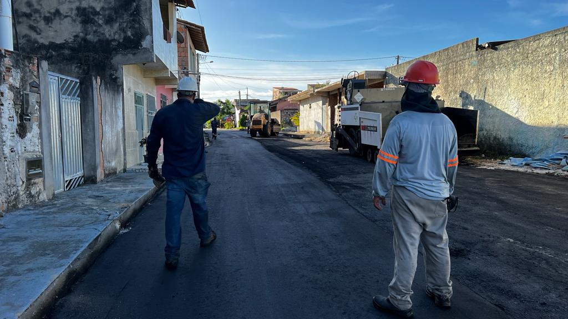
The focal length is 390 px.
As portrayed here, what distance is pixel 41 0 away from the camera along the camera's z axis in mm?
9289

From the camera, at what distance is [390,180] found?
9.73ft

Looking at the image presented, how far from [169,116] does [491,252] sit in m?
3.76

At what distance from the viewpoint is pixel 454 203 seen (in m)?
2.99

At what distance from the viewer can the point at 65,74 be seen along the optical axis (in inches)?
363

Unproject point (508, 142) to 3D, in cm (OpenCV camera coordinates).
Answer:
(780, -61, 1371)

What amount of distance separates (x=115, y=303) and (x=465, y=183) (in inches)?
310

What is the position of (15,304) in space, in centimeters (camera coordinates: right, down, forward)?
(-197, 107, 290)

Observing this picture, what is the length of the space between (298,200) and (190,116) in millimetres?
3427

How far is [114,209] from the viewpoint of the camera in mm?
5875

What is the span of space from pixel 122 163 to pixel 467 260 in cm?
868

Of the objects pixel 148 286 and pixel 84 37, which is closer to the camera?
pixel 148 286

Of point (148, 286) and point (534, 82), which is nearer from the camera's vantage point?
point (148, 286)

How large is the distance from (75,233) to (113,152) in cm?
521

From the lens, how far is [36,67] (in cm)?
629

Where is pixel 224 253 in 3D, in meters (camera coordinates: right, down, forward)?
(-0.65, 1.03, 4.32)

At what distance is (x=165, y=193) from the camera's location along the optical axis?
26.1 ft

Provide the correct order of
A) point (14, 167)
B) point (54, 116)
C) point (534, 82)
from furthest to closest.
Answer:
point (534, 82)
point (54, 116)
point (14, 167)

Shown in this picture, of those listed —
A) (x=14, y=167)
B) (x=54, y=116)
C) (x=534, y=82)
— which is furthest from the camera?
(x=534, y=82)

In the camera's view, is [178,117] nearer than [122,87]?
Yes

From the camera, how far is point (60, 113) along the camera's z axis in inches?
294

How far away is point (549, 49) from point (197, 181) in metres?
12.5

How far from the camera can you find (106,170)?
9.03 m
